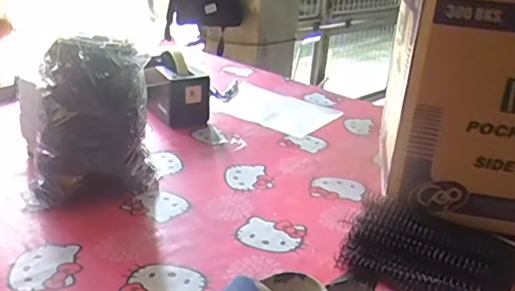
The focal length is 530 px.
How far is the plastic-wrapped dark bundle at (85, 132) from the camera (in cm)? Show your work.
Edge pixels: (59, 37), (59, 203)
Physical size ~ 20.9 cm
Size in the image = 203 - 37 = 166 px
Distance = focal length * physical size / size in the image = 530 * 20.9 / 166 = 66.7 cm
